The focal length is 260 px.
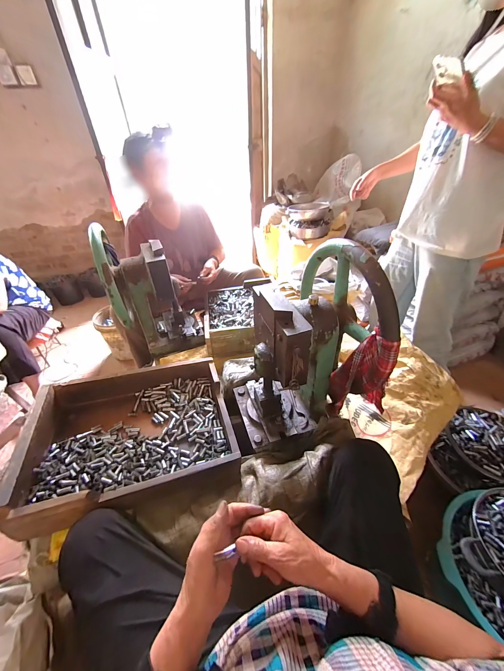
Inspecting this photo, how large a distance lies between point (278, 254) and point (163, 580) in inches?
77.38

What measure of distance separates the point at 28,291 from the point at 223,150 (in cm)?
173.3

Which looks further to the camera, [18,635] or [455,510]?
[455,510]

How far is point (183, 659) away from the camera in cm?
28.1

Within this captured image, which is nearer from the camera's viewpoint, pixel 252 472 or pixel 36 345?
pixel 252 472

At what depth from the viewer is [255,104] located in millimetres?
2062

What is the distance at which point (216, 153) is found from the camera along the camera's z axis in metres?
2.09

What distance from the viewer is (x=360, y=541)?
46.2 cm

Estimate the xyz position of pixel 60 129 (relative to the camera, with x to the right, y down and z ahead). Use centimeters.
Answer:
(-144.4, -155.1, 194.9)

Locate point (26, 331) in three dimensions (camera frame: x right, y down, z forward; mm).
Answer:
(-1172, -22, 1344)

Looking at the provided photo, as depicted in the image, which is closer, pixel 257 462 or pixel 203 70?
pixel 257 462

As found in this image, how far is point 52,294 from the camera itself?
7.291 ft

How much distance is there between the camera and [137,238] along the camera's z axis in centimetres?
126.8

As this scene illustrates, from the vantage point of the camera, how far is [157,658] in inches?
11.01

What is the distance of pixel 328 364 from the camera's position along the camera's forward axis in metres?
0.63

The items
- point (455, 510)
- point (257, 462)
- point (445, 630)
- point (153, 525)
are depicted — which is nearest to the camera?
point (445, 630)

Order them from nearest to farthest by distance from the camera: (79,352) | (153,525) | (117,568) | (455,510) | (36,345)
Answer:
1. (117,568)
2. (153,525)
3. (455,510)
4. (36,345)
5. (79,352)

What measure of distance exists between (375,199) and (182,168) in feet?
5.11

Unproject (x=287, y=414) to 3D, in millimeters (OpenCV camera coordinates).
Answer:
(99, 218, 716)

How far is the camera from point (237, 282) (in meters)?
1.45

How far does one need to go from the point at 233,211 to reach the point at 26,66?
1.59m

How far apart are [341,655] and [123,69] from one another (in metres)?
2.52

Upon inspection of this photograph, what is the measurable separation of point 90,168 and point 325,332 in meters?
2.55
